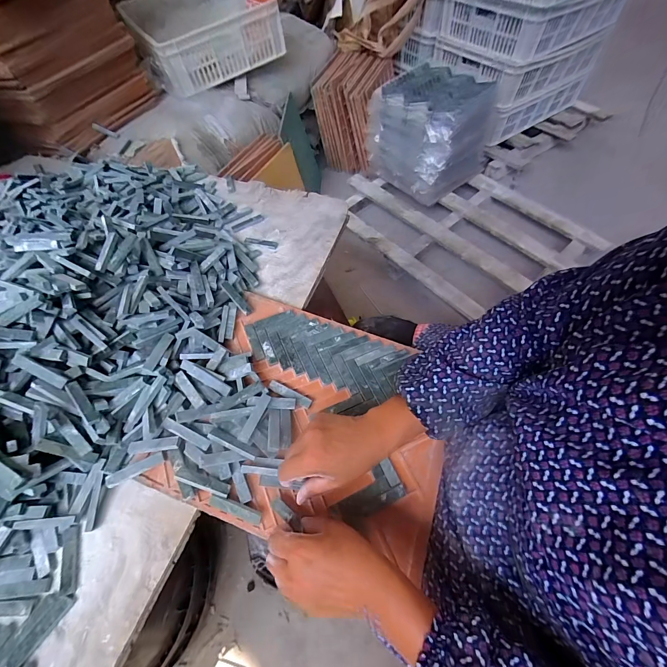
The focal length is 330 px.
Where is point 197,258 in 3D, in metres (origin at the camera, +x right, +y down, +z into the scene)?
(-0.213, -0.117, 0.517)

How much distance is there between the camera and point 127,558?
36.1cm

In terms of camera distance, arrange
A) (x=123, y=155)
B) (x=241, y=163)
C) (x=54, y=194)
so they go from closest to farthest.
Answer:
(x=54, y=194) < (x=123, y=155) < (x=241, y=163)

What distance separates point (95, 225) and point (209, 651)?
0.83 m

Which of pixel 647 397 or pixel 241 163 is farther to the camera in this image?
pixel 241 163

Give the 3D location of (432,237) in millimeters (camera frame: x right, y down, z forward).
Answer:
(335, -326, 1121)

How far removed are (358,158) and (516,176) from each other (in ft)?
2.17

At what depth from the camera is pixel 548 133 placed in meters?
1.39

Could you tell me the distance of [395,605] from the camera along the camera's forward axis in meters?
0.28

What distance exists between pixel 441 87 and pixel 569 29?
45.0 centimetres

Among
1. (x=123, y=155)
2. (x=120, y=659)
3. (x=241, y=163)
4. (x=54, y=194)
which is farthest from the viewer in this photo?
(x=241, y=163)

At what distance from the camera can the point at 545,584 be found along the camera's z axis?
26.4cm

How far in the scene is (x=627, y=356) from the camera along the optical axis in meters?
0.22

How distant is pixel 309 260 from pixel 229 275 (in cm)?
13.6

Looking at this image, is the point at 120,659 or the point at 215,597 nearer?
the point at 120,659

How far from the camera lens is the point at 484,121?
3.724ft

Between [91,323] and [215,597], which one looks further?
[215,597]

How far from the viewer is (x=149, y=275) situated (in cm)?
49.3

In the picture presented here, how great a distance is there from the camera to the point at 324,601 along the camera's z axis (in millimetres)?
292

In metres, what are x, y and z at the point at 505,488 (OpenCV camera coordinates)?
(0.171, 0.154, 0.328)

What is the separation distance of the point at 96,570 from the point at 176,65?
121.3 cm

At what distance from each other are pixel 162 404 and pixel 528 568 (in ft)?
1.39

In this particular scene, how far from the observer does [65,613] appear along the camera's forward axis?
1.098 feet
